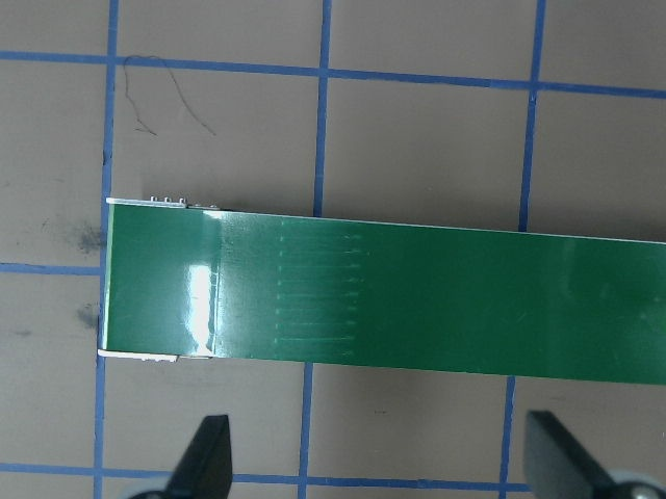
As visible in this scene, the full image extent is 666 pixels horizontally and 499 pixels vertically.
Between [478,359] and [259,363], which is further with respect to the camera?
[259,363]

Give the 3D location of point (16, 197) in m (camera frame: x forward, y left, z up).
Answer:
(0.548, 0.369, 0.057)

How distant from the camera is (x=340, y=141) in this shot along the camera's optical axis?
1.822 ft

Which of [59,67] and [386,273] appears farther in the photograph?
[59,67]

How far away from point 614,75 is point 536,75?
93 mm

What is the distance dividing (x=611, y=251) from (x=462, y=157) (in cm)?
18.6

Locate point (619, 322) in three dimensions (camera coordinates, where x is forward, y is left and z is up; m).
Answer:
(0.496, -0.290, -0.079)

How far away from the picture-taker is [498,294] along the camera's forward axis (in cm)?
49.1

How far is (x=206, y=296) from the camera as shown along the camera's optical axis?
0.486 m

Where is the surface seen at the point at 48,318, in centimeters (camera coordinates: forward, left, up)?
(55.4, 33.5, -8.3)

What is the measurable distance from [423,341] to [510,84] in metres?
0.314

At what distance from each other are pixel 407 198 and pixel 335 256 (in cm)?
12.9

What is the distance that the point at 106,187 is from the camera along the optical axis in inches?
21.66

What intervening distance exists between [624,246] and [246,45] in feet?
1.523

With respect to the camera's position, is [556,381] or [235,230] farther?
[556,381]

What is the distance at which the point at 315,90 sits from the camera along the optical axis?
0.552 meters

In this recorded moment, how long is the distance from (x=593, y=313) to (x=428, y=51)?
1.115 ft

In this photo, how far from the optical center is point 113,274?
1.584 ft

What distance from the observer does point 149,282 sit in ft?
1.587

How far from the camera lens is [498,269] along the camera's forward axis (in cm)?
49.0

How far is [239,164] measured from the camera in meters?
0.553
